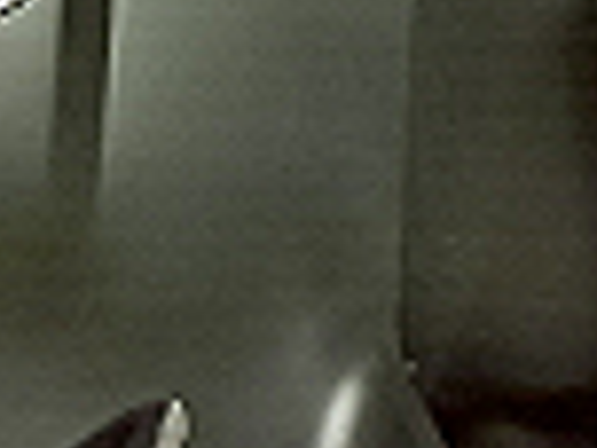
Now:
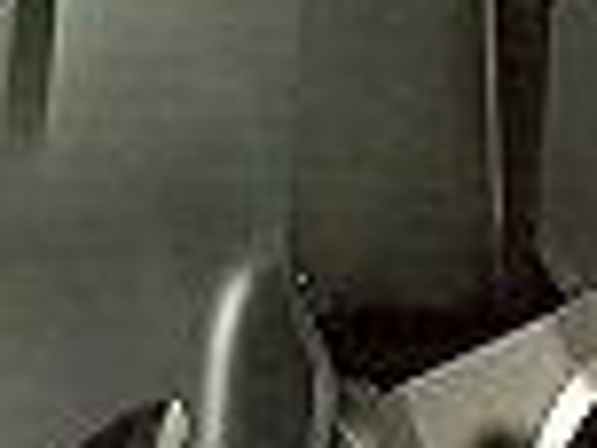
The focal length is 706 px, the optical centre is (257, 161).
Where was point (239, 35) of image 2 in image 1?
[336, 72]
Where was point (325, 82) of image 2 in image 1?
[428, 123]
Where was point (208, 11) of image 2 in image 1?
[298, 43]
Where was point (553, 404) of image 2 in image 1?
out of view
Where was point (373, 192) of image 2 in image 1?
[487, 255]
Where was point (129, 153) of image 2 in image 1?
[205, 230]
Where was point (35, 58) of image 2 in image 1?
[83, 113]
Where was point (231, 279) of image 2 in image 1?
[334, 384]
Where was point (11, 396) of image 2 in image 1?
out of view
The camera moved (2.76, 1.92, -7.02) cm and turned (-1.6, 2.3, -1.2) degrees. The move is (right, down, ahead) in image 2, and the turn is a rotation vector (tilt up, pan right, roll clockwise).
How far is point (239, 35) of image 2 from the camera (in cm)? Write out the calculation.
Match in image 1: (336, 72)
Lens distortion: small
With the camera's turn undone = (336, 72) rotated by (1.6, -2.3, 1.2) degrees = (310, 54)
Shift in x = 310 - 239 = 71 px
Pixels from centre = 310 - 257 = 53 px
Depth = (focal length × move right - pixels from centre × move ahead) / shift = (706 × 2.76 - 53 × (-7.02)) / 71 = (1948.56 - (-372.06)) / 71 = 2320.62 / 71 = 32.7 cm
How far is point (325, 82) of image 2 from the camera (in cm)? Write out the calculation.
Match in image 1: (428, 123)
Lens distortion: small
With the camera's turn undone = (428, 123) rotated by (1.6, -2.3, 1.2) degrees = (400, 107)
Shift in x = 400 - 325 = 75 px
Pixels from centre = 400 - 257 = 143 px
Depth = (focal length × move right - pixels from centre × move ahead) / shift = (706 × 2.76 - 143 × (-7.02)) / 75 = (1948.56 - (-1003.86)) / 75 = 2952.42 / 75 = 39.4 cm
